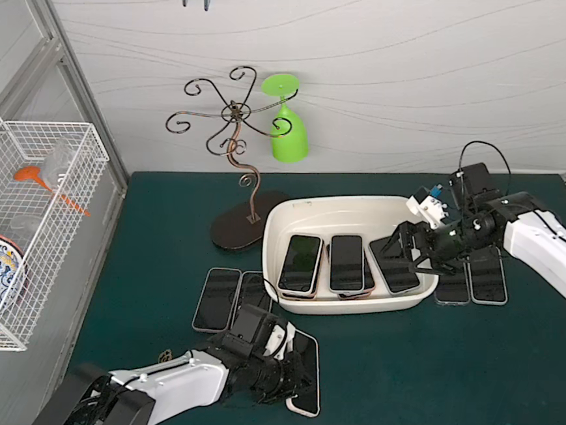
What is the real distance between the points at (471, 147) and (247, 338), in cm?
45.0
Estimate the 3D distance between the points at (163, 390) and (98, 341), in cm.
58.1
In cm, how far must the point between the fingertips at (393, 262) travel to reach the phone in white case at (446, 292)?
20.6
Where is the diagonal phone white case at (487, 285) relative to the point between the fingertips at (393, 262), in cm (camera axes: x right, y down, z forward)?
21.6, 6.1, 13.6
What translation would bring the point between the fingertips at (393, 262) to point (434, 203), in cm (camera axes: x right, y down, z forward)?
6.7, -10.7, -3.4
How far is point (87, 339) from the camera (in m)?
0.982
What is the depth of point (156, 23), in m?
0.948
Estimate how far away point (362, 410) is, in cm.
86.3
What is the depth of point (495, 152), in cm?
73.7
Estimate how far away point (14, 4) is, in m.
0.859
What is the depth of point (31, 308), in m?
0.621
